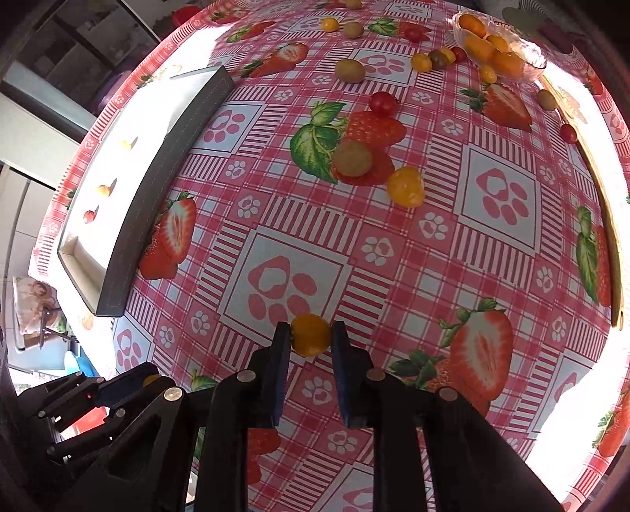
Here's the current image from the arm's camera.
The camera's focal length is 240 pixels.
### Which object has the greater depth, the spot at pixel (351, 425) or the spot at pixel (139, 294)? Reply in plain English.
My answer is the spot at pixel (139, 294).

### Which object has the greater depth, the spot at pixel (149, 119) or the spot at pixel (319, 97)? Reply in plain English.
My answer is the spot at pixel (149, 119).

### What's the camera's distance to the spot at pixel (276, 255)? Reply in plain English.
16.0 cm, roughly.

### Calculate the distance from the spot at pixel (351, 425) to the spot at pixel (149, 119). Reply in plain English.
They're about 41.1 cm apart.

